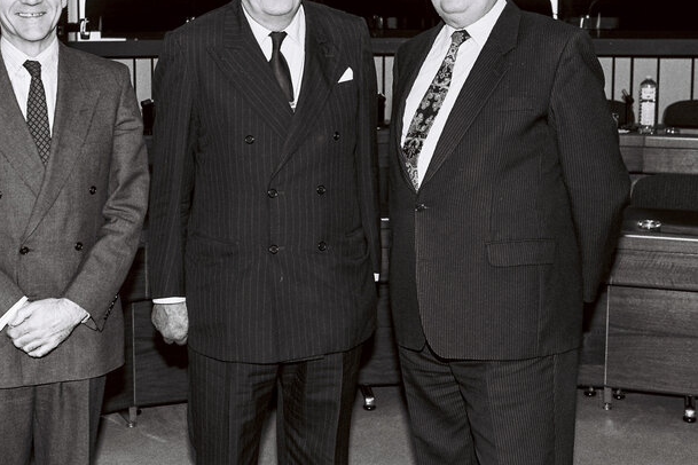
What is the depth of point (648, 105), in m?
4.738
